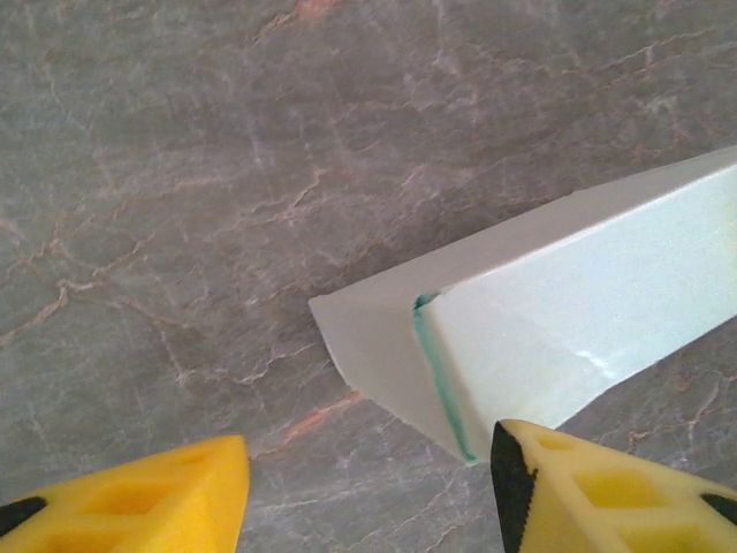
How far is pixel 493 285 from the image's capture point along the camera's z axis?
10.4 centimetres

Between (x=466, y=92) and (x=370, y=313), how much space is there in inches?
5.65

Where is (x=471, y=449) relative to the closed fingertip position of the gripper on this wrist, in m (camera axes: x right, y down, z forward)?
(0.024, 0.005, 0.010)

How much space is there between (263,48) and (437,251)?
0.11m

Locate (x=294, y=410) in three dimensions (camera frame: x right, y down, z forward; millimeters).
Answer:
(-29, 57, 192)

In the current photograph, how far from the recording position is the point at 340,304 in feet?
0.51

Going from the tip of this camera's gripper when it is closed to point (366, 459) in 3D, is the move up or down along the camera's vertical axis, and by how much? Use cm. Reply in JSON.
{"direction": "down", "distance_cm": 4.7}

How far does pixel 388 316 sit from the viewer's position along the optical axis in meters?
0.12

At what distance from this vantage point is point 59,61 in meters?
0.16

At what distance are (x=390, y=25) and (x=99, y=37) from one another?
12.1cm

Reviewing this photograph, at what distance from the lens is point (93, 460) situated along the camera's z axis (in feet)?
0.55

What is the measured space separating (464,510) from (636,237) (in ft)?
0.53

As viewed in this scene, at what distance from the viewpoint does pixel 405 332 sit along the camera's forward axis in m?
0.11

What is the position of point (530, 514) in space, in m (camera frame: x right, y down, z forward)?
(0.027, 0.038, 0.072)

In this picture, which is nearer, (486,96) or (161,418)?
(161,418)

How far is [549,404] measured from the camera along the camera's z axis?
0.357 feet

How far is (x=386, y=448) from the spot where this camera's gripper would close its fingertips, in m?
0.12

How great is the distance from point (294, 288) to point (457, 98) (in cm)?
12.0

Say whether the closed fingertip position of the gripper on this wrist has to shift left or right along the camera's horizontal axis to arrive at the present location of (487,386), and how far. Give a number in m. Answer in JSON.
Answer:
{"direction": "right", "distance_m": 0.027}

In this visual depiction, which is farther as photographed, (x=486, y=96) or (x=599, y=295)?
(x=486, y=96)

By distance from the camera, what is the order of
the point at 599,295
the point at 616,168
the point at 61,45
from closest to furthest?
the point at 599,295 → the point at 61,45 → the point at 616,168

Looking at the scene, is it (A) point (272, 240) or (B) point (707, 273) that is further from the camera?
(A) point (272, 240)

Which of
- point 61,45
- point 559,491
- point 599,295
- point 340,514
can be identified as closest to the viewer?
point 559,491

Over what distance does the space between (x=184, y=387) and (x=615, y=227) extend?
0.524 feet

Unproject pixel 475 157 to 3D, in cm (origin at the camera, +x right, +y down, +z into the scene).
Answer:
(5.5, -5.9, 22.1)

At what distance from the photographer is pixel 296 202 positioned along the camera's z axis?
0.19m

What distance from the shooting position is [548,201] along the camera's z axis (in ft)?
0.77
